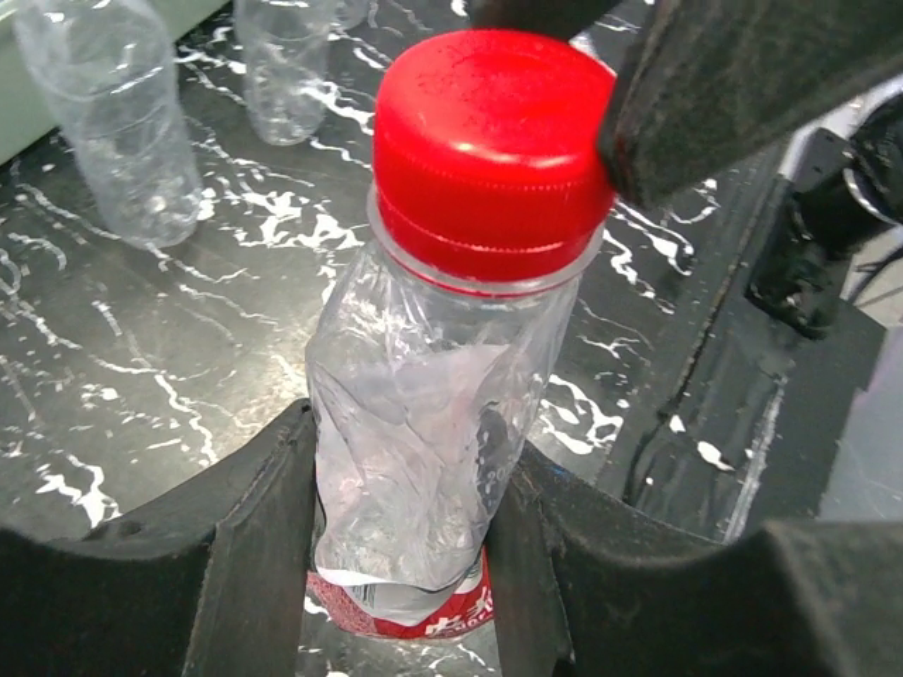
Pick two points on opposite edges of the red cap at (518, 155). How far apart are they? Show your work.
Real span: about 2.5 cm
Opposite edges: (374, 155), (598, 155)
Apparent span = 598 - 374 = 224 px
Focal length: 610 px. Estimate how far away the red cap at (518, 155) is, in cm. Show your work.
Distance from the camera = focal length * real span / apparent span = 610 * 2.5 / 224 = 6.8 cm
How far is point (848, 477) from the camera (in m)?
0.429
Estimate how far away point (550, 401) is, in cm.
40.9
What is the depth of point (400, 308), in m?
0.088
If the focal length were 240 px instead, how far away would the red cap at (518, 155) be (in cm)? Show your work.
Distance from the camera = focal length * real span / apparent span = 240 * 2.5 / 224 = 2.7 cm
